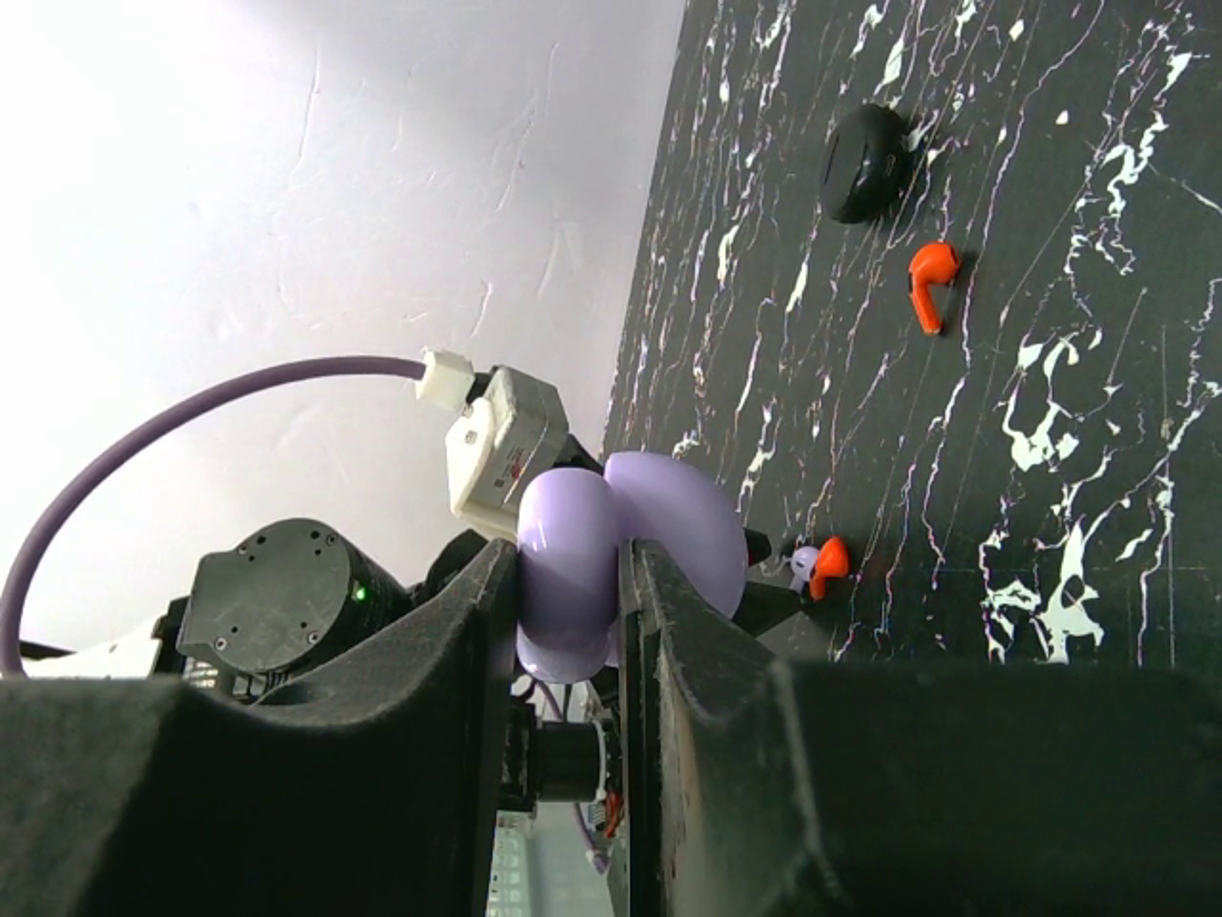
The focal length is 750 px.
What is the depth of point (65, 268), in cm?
69.1
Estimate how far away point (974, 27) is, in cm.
27.8
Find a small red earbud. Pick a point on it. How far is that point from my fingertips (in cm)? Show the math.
Where the fingertips would meet: pixel (571, 550), depth ≈ 14.9 cm
Small red earbud: pixel (936, 266), depth ≈ 26.7 cm
Ahead = object depth − fingertip depth = 26.7 − 14.9 = 11.8 cm
Right of the fingertips ≈ 12.4 cm
Down from the fingertips ≈ -8.8 cm
Total distance = √(ahead² + right² + down²) = √(11.8² + 12.4² + (-8.8)²) = 19.2 cm
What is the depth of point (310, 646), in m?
0.246
